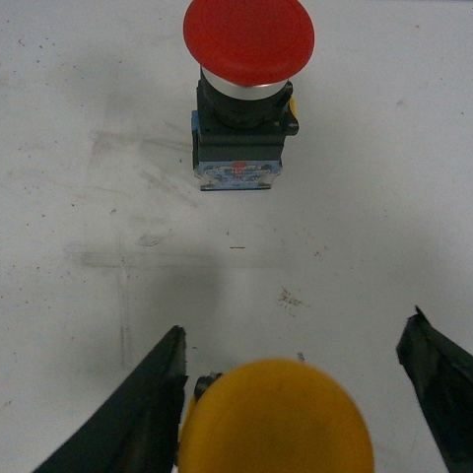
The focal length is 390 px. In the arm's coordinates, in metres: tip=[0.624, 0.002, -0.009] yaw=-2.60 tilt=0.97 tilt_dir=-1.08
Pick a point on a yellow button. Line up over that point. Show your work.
Yellow button: at (275, 419)
Spot straight below the gripper: (254, 361)
Offset right in the image ≈ -0.003 m
Offset up in the image ≈ -0.021 m
Image right, in the arm's axes = (cos(yaw), sin(yaw)) = (cos(-2.60), sin(-2.60)) = (-0.857, -0.516)
Image up, in the arm's axes = (-sin(yaw), cos(yaw)) = (0.516, -0.857)
Move = offset right * image right + offset up * image up = -0.003 * (-0.857, -0.516) + (-0.021) * (0.516, -0.857) = (-0.008, 0.020) m
New position = tip + move = (0.624, 0.002) + (-0.008, 0.020) = (0.616, 0.022) m
Distance to move = sqrt((-0.008)^2 + 0.020^2) = 0.022 m
Lined up already (within 0.02 m)? 0.022 >= 0.02, so no
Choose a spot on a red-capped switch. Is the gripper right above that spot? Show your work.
Red-capped switch: at (247, 34)
Spot straight below the gripper: (254, 361)
Offset right in the image ≈ -0.011 m
Offset up in the image ≈ 0.078 m
Image right, in the arm's axes = (cos(yaw), sin(yaw)) = (cos(-2.60), sin(-2.60)) = (-0.857, -0.516)
Image up, in the arm's axes = (-sin(yaw), cos(yaw)) = (0.516, -0.857)
Move = offset right * image right + offset up * image up = -0.011 * (-0.857, -0.516) + 0.078 * (0.516, -0.857) = (0.050, -0.061) m
New position = tip + move = (0.624, 0.002) + (0.050, -0.061) = (0.674, -0.059) m
Distance to move = sqrt(0.050^2 + (-0.061)^2) = 0.079 m
Lined up (within 0.02 m)? 0.079 >= 0.02, so no
